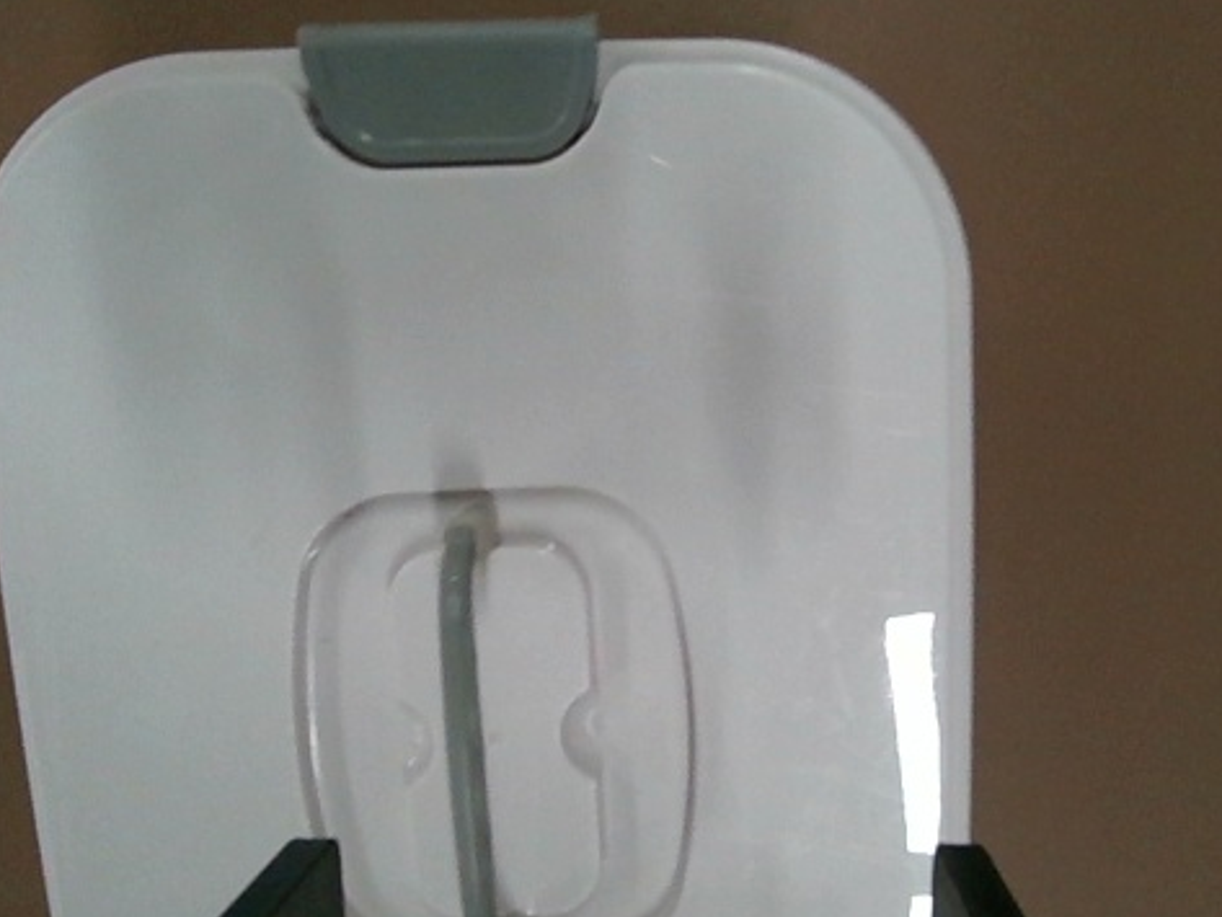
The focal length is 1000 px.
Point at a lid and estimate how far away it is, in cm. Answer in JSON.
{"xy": [719, 277], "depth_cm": 23.0}
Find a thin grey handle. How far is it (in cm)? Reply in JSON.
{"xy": [466, 745], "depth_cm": 24.6}
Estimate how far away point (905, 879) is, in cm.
25.6
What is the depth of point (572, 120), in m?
0.217
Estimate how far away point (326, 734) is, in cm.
25.0
